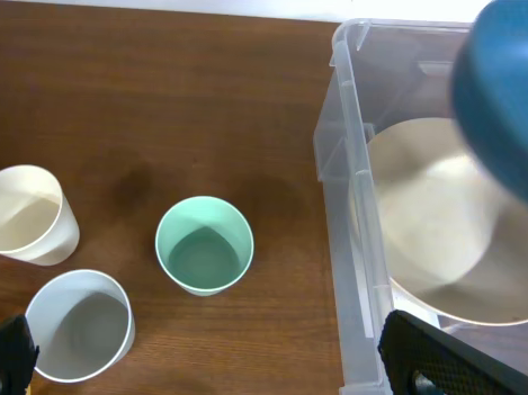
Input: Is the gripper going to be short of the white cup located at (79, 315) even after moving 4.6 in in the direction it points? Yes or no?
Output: yes
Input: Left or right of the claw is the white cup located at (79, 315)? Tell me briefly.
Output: Left, I think.
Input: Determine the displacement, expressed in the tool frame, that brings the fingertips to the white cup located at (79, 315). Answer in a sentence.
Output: It's 4.8 in left, 6.7 in down and 7.4 in forward in the gripper's frame.
